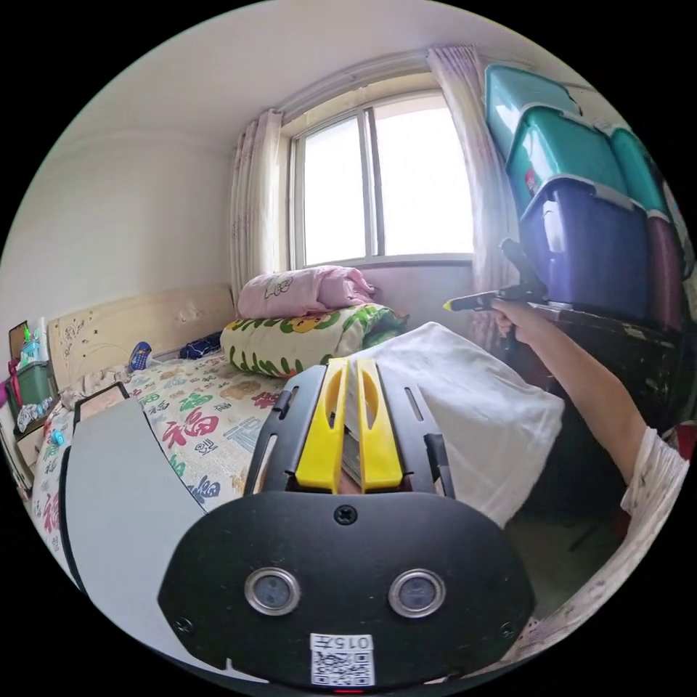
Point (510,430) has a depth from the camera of 35 centimetres.
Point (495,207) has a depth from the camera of 89 centimetres.
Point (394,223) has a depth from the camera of 177 centimetres.
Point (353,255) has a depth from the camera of 213 centimetres.
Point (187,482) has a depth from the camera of 51 centimetres.
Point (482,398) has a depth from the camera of 44 centimetres.
